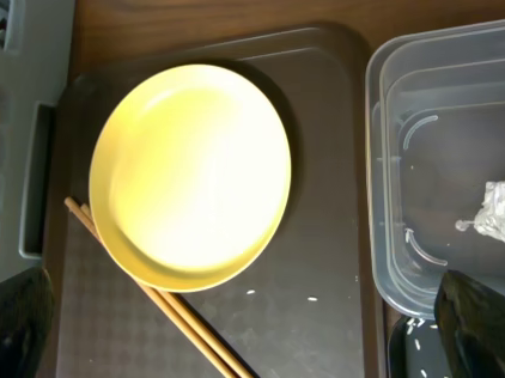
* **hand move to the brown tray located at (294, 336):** Right: 1.5in; down: 6.3in; forward: 5.1in.
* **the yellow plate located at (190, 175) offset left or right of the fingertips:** Left: 1.7in.
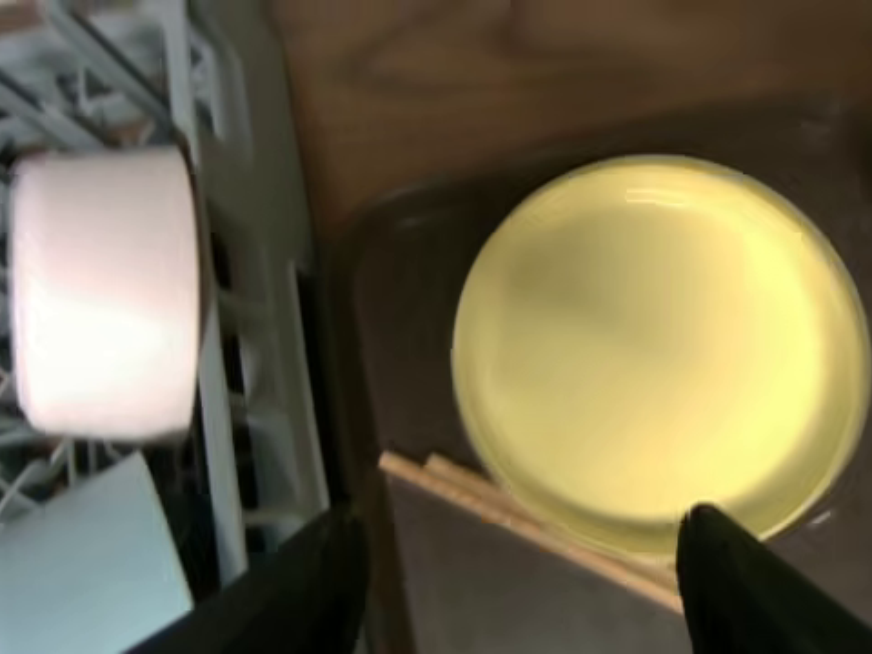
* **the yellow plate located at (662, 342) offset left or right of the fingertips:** Right: 2.8in.
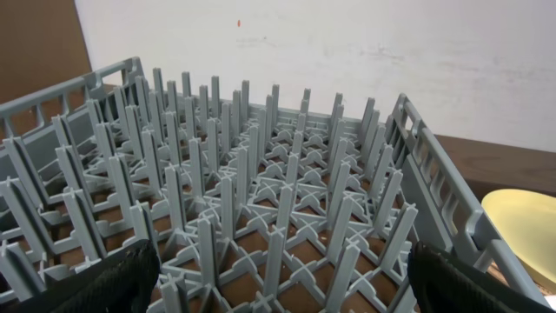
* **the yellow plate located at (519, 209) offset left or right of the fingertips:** Right: 13.1in.
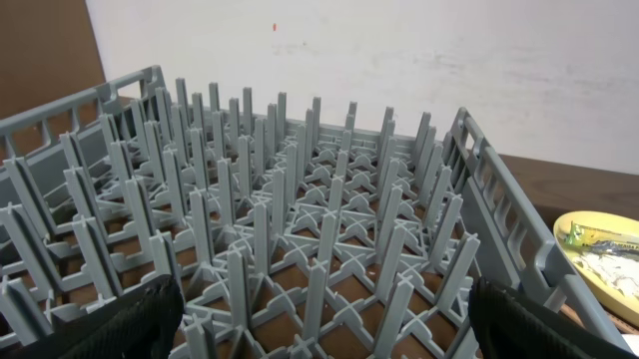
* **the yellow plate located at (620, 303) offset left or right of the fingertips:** Right: 11.0in.
